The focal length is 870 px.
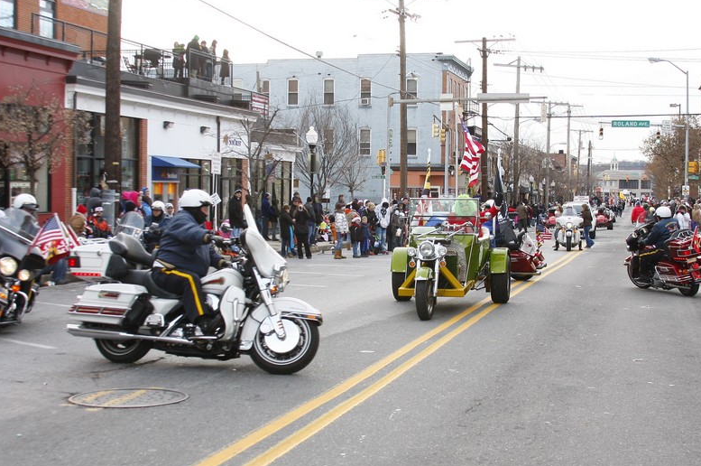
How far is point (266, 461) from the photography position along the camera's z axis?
18.8ft

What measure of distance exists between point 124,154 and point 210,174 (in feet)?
19.0

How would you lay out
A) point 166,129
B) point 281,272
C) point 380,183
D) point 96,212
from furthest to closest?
point 380,183 → point 166,129 → point 96,212 → point 281,272

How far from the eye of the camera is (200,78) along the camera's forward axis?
33.5 metres

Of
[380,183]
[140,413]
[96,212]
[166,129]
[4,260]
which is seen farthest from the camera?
[380,183]

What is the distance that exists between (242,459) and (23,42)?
815 inches

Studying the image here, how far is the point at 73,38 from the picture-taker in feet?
90.6

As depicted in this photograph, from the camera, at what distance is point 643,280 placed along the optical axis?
1778 centimetres

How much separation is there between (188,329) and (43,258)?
3408 millimetres

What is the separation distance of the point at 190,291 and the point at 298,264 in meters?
15.0

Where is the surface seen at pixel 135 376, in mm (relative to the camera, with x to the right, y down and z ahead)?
(-2075, 1382, 8483)

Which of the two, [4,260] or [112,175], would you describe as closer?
[4,260]

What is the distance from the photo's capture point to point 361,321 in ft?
40.8

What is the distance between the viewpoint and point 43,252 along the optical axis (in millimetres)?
11016

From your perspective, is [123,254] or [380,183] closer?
[123,254]

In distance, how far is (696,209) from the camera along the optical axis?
28723mm

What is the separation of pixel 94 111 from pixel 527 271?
14.5 meters

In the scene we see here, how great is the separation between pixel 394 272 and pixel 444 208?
5.83 ft

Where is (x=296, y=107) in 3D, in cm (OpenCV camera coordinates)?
(-366, -846, 5924)

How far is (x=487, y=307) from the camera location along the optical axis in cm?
1463

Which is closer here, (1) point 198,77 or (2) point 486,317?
(2) point 486,317

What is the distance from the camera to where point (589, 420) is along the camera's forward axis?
6983 mm

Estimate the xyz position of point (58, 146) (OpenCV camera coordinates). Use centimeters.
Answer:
(-702, -207, 2108)
